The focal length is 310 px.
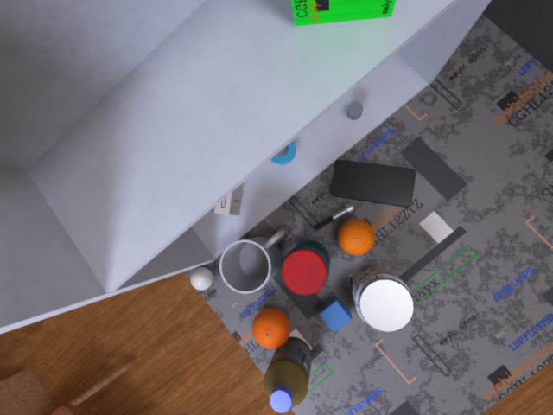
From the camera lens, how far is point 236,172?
291 mm

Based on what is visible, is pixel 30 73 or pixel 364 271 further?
pixel 364 271

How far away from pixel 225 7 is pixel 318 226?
1.209ft

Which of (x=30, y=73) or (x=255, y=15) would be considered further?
(x=255, y=15)

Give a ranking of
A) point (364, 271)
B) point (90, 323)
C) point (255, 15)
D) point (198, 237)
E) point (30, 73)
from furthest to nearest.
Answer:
point (90, 323) → point (198, 237) → point (364, 271) → point (255, 15) → point (30, 73)

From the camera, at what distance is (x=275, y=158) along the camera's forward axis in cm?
56.3

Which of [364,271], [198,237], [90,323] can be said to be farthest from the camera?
[90,323]

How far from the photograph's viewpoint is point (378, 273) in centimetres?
48.6

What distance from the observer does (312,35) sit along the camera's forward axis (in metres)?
0.28

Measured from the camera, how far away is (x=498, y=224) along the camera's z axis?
0.52 metres

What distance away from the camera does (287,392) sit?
426 mm

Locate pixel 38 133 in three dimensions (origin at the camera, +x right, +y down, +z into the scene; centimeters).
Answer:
(-23.6, -7.3, 30.5)

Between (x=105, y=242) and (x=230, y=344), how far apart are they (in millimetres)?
1387

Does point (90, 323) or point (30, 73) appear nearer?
point (30, 73)

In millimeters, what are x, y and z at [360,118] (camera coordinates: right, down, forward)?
(153, -161, 558)

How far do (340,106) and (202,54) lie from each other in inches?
12.86

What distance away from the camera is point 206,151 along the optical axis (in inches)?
11.69

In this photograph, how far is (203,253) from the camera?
56.7 centimetres

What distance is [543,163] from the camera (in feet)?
1.68

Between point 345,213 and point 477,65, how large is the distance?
13.60 inches

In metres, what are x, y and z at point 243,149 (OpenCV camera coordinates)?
(-0.031, -0.055, 0.291)

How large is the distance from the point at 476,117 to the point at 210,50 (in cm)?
47.4

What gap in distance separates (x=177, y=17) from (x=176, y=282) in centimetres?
148.4
